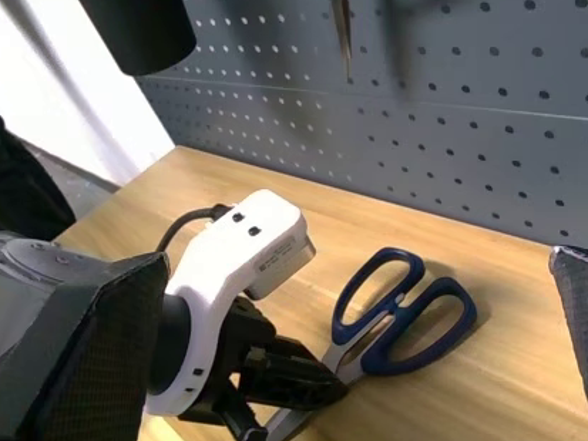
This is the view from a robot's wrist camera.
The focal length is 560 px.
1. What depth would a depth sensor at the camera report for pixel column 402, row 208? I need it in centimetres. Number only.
45.9
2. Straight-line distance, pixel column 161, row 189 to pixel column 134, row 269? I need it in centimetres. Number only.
60.9
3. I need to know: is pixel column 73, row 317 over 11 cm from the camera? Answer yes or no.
no
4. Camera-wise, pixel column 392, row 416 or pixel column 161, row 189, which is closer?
pixel column 392, row 416
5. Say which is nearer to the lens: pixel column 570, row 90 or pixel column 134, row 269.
pixel column 134, row 269
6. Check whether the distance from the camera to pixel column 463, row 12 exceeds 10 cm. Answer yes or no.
yes
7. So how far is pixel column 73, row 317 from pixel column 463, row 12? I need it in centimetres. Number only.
28.7
